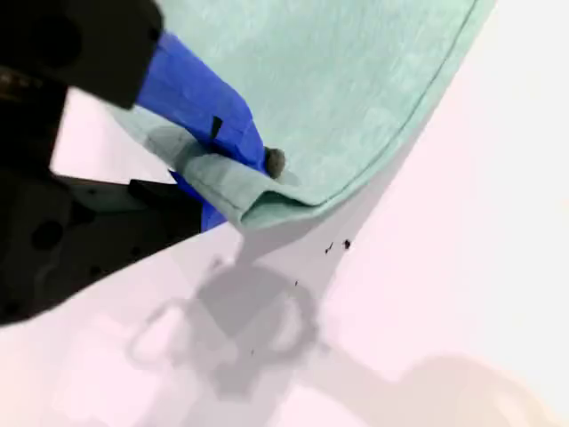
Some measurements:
Tell me the distance from the viewpoint to the point at <473, 151>. Roughly 9.5 cm.
Camera distance of the point at <289, 405>? Roughly 11.2 cm.
Estimate, in the real 3D scene, the distance from the point at <473, 151> to the point at <482, 134>. Roughly 0.5 cm.
Find the depth of the point at <481, 160>. Roughly 9.3 cm.
depth from camera for the point at <482, 134> Roughly 9.4 cm.
The point at <289, 405> to the point at <481, 160>, how far? Roughly 9.3 cm.
